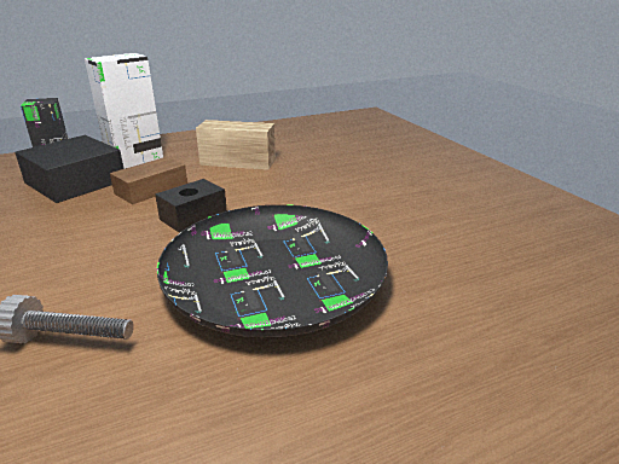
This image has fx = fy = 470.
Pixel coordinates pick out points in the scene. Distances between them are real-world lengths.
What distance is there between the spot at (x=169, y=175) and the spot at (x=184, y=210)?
12.0cm
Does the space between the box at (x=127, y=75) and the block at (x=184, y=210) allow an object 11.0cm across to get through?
yes
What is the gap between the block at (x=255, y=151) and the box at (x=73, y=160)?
11.2cm
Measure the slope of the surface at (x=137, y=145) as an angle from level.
90°
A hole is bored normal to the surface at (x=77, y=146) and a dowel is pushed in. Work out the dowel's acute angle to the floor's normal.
0°
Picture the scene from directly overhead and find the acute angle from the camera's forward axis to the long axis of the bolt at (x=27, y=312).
82°
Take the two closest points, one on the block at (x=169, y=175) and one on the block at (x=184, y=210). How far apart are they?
6.2cm
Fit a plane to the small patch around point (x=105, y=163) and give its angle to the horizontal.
90°
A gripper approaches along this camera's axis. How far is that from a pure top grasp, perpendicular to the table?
61°
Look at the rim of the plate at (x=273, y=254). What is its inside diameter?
21.7cm
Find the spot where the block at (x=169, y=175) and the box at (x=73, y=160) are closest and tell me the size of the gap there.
2.9cm
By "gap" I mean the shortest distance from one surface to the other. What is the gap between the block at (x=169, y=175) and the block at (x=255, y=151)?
5.8cm
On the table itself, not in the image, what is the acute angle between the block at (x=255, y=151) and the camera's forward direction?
80°
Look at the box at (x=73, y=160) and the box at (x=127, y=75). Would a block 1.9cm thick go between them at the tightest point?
no
